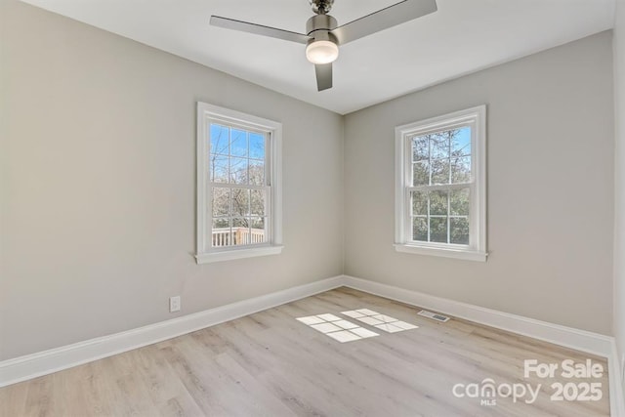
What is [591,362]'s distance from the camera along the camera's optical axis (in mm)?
2141

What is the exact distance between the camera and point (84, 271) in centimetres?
220

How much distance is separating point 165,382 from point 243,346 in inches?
25.6

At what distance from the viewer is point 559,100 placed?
2.46 meters

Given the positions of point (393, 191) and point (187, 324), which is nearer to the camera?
point (187, 324)

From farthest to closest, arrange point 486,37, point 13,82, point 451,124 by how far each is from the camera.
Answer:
1. point 451,124
2. point 486,37
3. point 13,82

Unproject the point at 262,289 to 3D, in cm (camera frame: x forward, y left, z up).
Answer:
(333, 59, -96)

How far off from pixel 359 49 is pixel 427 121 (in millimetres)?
1263

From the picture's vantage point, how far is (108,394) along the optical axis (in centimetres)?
180

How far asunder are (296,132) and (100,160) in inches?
85.3

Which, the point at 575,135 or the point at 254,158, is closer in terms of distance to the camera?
the point at 575,135

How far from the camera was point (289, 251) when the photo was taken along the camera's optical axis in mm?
3637

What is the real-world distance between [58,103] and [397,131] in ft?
11.0

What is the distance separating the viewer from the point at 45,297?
6.69 feet

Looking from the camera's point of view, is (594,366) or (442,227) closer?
(594,366)

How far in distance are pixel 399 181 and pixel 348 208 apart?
3.15 ft

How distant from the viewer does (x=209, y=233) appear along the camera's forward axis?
2.91m

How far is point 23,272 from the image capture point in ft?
6.43

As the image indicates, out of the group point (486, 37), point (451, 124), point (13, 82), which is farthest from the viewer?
point (451, 124)

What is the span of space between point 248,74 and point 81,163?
5.79 ft

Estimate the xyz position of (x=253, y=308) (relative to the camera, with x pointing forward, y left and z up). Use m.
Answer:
(3.19, 0.67, -1.13)

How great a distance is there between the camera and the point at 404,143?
362 centimetres

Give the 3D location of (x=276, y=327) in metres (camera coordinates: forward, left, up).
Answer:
(2.80, 0.35, -1.18)
